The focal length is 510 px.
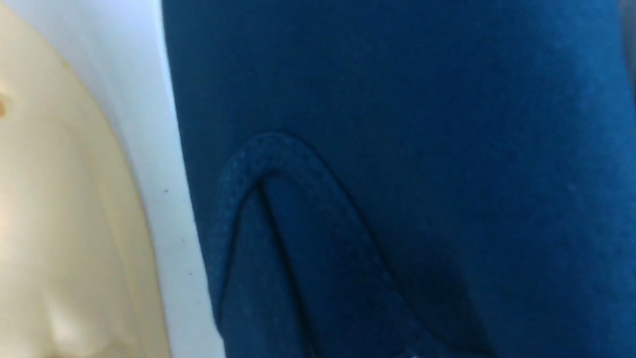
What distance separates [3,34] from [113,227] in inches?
1.98

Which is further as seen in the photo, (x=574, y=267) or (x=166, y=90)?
(x=166, y=90)

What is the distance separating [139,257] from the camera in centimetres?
12.6

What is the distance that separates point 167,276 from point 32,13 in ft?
0.23

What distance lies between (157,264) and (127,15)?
61mm

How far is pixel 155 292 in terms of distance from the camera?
0.418ft

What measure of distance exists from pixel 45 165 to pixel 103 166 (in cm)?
1.2

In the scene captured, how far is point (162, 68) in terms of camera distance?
0.413 ft

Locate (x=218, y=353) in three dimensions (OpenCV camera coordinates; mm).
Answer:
(-26, 46, 135)

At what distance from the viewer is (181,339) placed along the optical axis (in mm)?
132

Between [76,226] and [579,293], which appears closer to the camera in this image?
[579,293]

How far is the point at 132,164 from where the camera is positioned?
0.13 meters

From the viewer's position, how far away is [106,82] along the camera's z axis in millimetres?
127

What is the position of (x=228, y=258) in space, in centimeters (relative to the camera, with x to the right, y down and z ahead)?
(-1.6, 1.5, 9.3)

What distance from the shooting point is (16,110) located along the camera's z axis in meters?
0.12

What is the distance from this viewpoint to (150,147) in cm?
12.8

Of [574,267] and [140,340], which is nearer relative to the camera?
[574,267]

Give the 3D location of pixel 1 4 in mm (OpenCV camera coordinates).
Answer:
(-75, -41, 123)

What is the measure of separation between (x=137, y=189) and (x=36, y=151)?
2.3 cm

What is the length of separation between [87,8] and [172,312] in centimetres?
7.8

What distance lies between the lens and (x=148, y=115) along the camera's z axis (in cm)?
12.8
